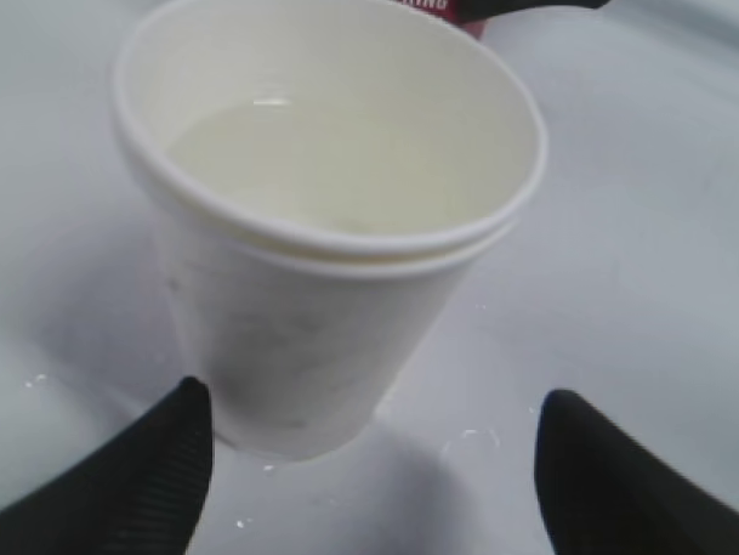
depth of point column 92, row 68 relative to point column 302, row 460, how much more approx. 0.067 m
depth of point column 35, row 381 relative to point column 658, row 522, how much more approx. 0.058 m
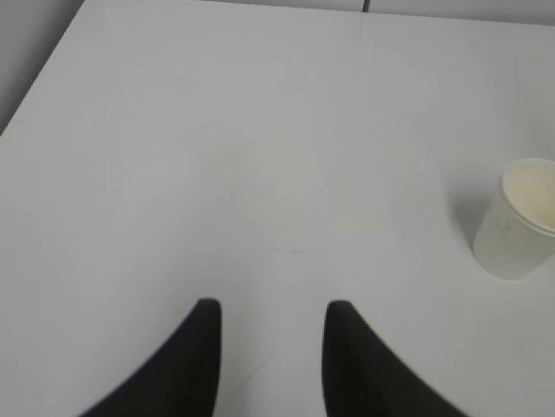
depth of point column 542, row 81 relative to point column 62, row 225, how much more approx. 0.203 m
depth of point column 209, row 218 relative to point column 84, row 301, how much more approx. 0.063 m
